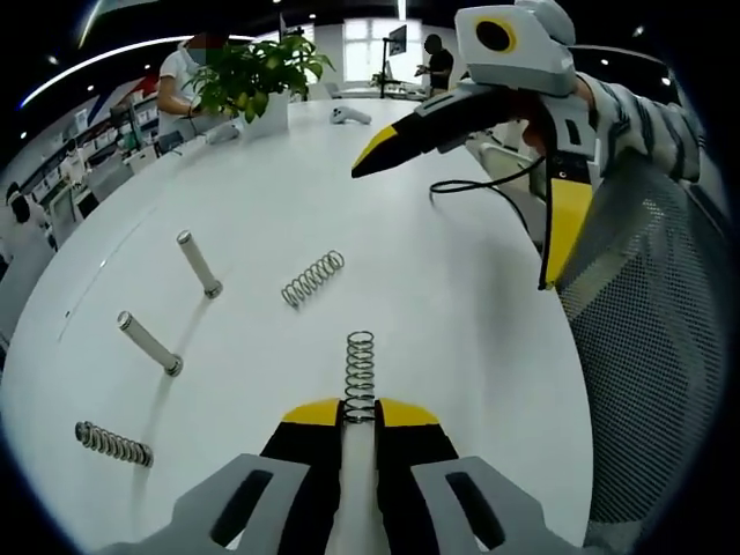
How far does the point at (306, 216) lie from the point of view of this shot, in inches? Close to 9.6 inches.
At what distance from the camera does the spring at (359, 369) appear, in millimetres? 136 millimetres from the camera.
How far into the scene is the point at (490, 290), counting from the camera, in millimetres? It's 175 millimetres away.
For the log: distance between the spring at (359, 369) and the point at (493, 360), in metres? About 0.085 metres apart.
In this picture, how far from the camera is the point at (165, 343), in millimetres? The camera is 139 millimetres from the point at (165, 343).
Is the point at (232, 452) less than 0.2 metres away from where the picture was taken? Yes
